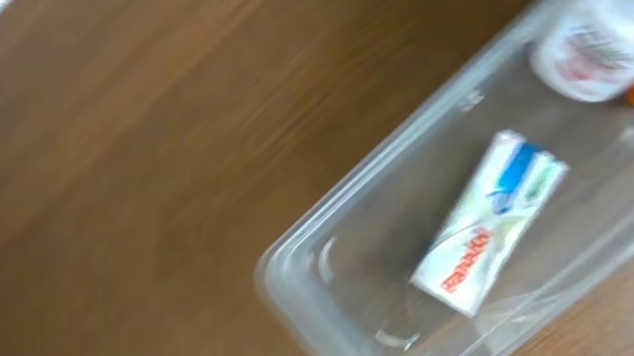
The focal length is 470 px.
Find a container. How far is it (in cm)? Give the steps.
Pixel: (403, 350)
Endpoints: (450, 81), (606, 275)
Apparent span = sqrt((606 - 450)^2 + (275 - 81)^2) = 249 px
True span: about 18.6 cm
Distance = focal length * true span / apparent span = 470 * 18.6 / 249 = 35.1 cm
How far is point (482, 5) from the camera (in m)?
0.348
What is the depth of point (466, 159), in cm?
35.3
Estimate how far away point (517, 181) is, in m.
0.317
